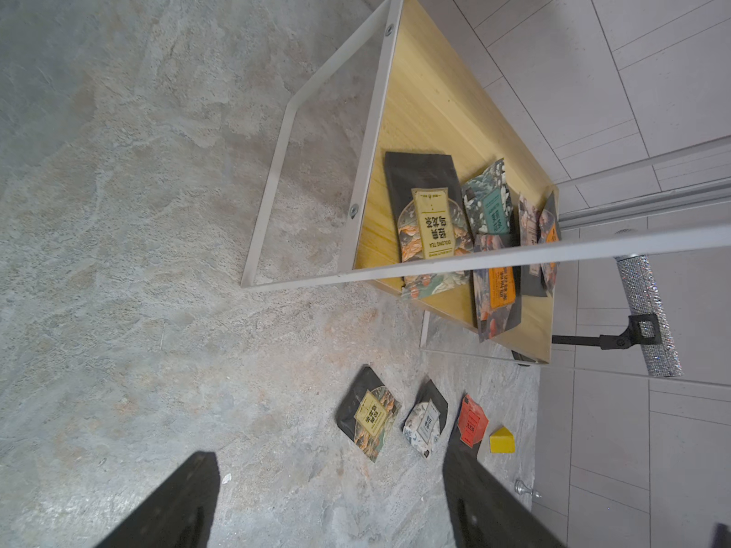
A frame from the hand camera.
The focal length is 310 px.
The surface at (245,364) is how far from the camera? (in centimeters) 27.8 centimeters
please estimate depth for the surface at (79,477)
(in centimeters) 19.0 centimeters
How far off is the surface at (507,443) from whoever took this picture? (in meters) 0.561 meters
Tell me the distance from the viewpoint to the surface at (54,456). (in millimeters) 182 millimeters
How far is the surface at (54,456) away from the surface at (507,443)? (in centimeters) 61.9 centimeters
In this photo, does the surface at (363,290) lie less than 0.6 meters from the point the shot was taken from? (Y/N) Y
